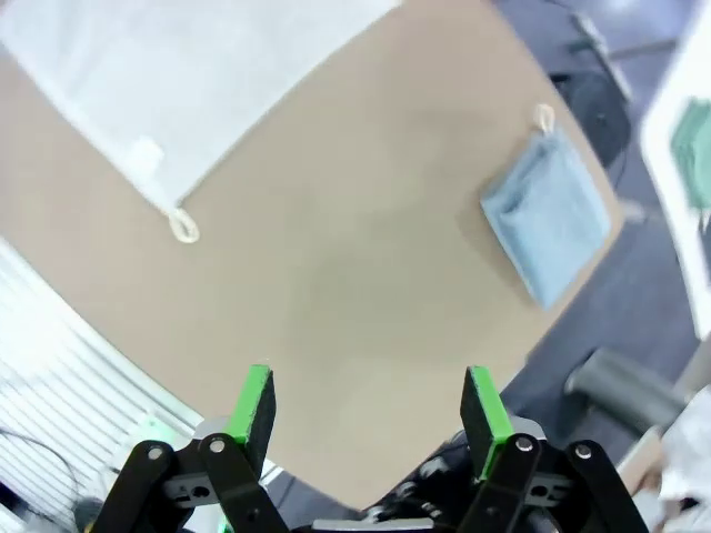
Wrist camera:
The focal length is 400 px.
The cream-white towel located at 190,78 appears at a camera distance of 342 millimeters.
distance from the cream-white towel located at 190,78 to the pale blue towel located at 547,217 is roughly 433 millimeters
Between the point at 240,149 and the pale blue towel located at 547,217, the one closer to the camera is the point at 240,149.
